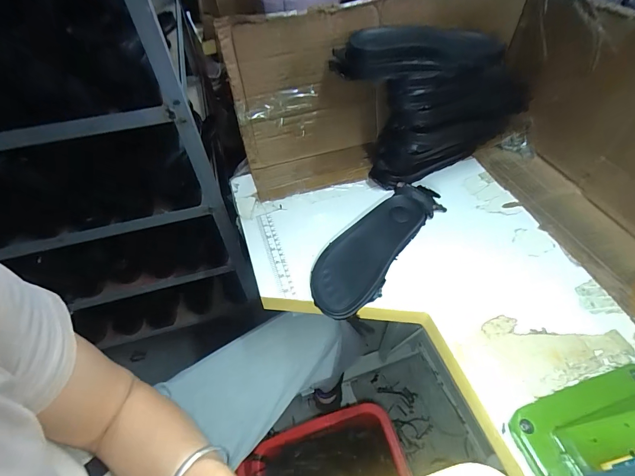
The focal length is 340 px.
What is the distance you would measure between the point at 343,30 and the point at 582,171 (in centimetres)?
46.0

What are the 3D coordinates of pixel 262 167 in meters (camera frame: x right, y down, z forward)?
(-0.106, -0.135, 0.651)

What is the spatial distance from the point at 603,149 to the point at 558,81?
0.13m

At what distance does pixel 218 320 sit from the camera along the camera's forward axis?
3.949 feet

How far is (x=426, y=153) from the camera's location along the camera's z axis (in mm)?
569

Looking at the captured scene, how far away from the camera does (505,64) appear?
1.943 ft

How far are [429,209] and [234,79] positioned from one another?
394 mm

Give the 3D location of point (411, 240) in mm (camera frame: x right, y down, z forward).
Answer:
(145, 4, 524)

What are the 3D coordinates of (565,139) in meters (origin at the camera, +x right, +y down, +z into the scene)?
(0.422, -0.168, 0.578)

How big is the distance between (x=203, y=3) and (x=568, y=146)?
1.20m

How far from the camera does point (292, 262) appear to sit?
1.928ft

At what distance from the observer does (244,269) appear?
1.05m

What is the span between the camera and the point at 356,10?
1.767 feet

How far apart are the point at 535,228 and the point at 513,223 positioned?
3.4 centimetres

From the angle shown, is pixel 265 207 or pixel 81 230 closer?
pixel 265 207

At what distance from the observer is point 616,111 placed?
0.50m

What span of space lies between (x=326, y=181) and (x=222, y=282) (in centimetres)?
69.0

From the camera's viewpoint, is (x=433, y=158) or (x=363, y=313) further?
(x=433, y=158)

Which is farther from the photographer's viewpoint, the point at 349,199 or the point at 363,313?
the point at 349,199

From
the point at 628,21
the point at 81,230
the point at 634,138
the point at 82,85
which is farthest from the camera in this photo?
the point at 81,230

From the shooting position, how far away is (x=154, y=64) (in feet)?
1.85

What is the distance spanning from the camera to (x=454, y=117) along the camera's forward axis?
542mm

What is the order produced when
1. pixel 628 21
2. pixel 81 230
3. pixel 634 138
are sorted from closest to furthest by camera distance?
pixel 628 21
pixel 634 138
pixel 81 230
